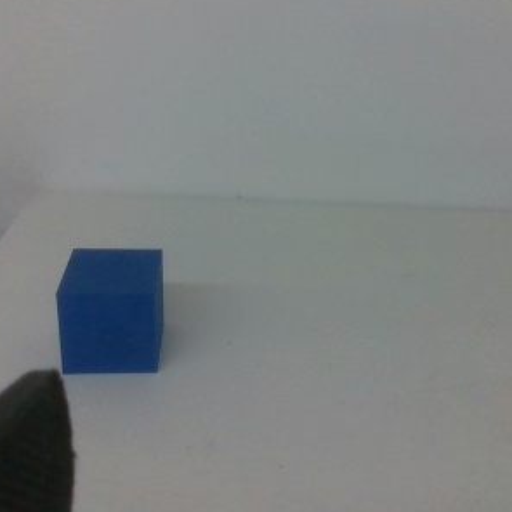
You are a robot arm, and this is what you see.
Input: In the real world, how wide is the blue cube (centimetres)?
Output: 5.5 cm.
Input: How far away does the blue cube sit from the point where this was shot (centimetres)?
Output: 41.8 cm.
